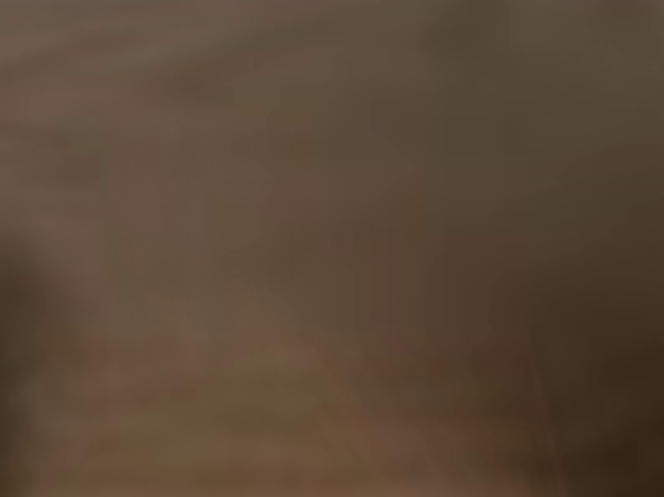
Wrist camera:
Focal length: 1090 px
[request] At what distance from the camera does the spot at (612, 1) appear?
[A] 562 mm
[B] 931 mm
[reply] [A] 562 mm
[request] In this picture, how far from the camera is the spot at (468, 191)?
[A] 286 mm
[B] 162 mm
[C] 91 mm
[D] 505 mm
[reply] [D] 505 mm
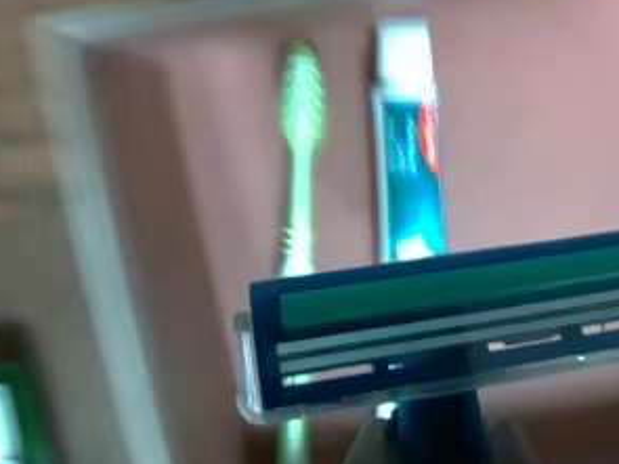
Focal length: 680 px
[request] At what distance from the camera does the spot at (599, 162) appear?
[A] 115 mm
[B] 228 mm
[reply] [B] 228 mm
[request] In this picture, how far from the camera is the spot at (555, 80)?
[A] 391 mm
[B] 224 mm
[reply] [B] 224 mm
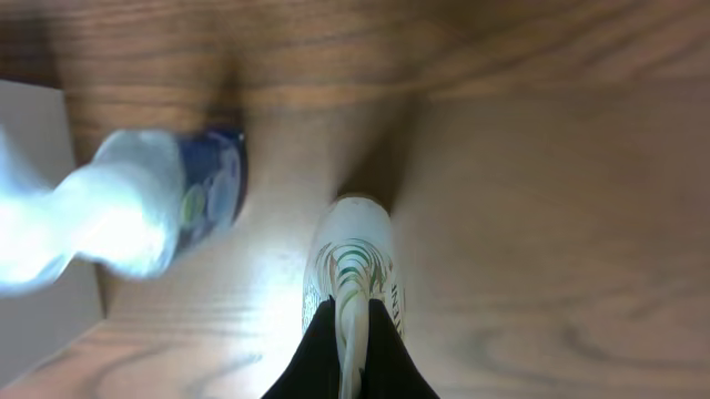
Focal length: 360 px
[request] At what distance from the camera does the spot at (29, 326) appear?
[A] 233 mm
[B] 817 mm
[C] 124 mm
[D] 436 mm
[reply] [A] 233 mm
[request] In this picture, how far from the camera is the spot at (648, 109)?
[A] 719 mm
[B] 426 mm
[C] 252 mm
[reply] [C] 252 mm
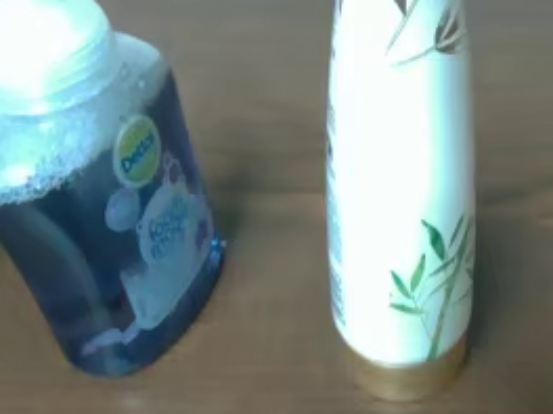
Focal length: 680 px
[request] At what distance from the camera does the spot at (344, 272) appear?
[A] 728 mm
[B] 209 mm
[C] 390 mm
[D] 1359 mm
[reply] [B] 209 mm
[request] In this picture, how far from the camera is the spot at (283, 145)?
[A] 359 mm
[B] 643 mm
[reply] [A] 359 mm
